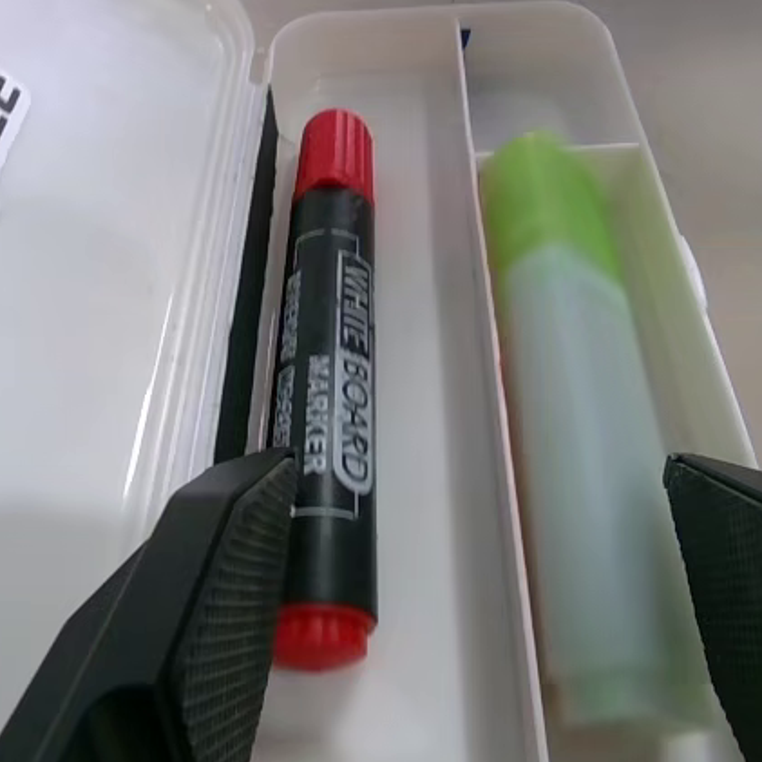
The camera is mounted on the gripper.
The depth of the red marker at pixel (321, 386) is 4.5in.
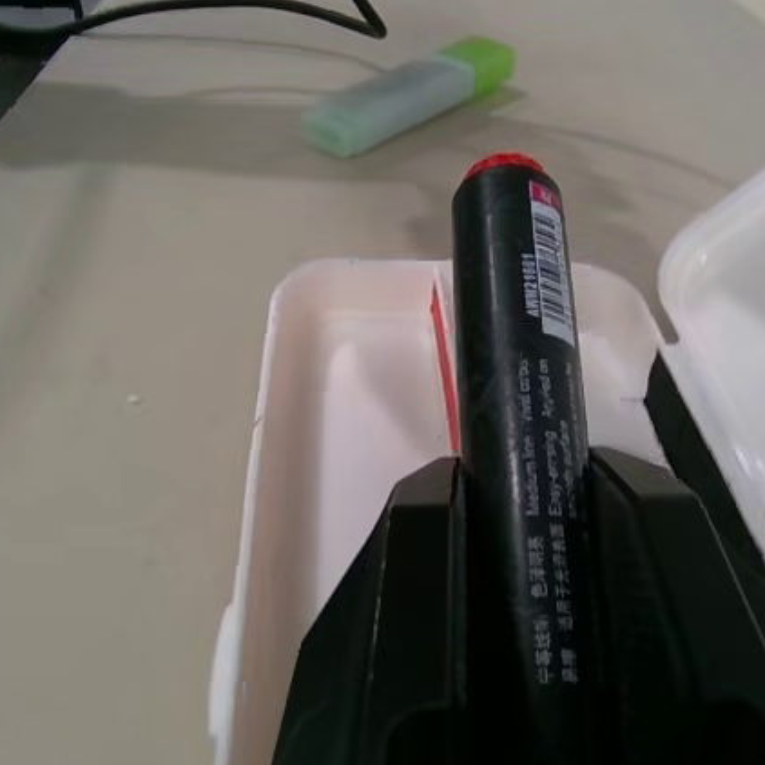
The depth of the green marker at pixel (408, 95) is 10.2in.
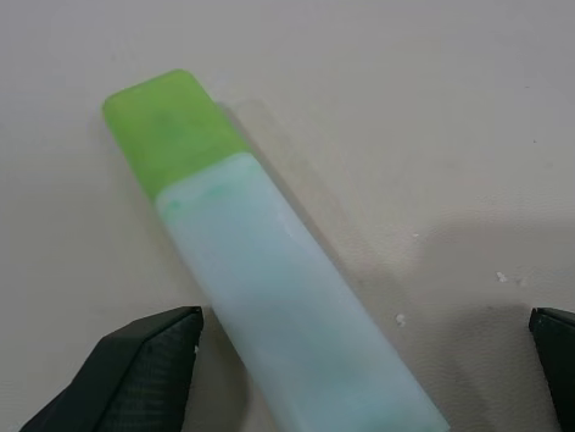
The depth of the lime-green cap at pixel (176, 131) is 4.2in.
